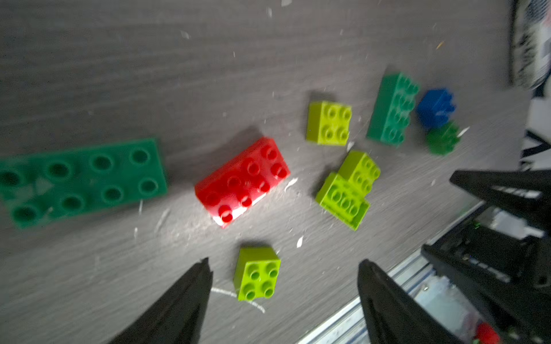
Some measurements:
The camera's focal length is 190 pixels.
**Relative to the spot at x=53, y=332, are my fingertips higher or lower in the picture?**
In the picture, the fingertips appear higher than the spot at x=53, y=332.

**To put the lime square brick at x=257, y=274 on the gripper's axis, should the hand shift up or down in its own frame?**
You'd move down.

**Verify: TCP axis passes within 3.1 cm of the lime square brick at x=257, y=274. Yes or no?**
no

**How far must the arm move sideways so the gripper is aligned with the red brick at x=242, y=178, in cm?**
Just about 2.6 cm left.

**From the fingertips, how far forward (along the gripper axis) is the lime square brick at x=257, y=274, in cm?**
3.9 cm ahead.

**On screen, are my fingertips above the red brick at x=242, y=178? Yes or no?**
No.

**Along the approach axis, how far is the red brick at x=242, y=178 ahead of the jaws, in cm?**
That'd be 5.5 cm.

